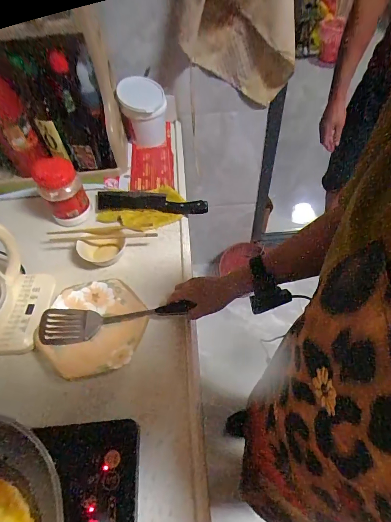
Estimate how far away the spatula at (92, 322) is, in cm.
59.2
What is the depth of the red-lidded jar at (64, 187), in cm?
72.8
